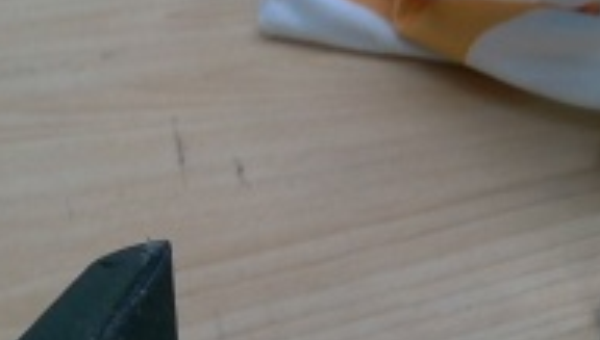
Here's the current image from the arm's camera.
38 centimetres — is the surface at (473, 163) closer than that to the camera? yep
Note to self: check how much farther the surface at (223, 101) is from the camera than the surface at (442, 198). 4.3 centimetres
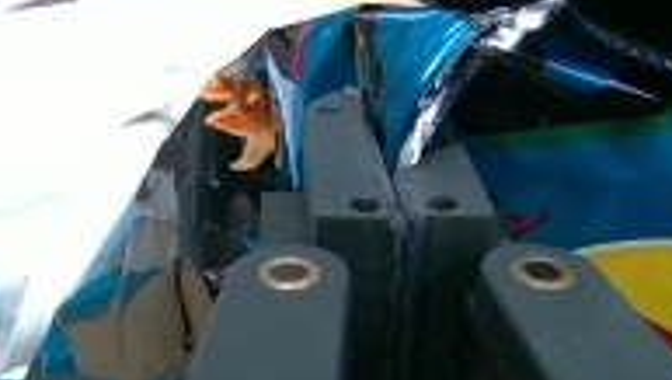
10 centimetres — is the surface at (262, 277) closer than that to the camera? yep
